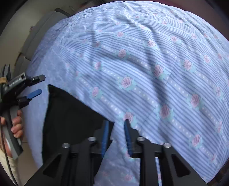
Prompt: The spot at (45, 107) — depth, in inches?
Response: The camera is 11.8 inches from the spot at (45, 107).

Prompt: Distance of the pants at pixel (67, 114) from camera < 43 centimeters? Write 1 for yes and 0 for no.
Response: 1

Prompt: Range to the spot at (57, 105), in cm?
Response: The depth is 23.9 centimeters.

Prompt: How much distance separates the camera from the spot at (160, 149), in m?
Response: Depth: 0.060 meters.

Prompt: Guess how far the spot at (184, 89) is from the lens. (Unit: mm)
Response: The depth is 112 millimeters.

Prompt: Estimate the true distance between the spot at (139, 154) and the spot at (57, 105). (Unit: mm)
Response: About 270 millimeters apart.

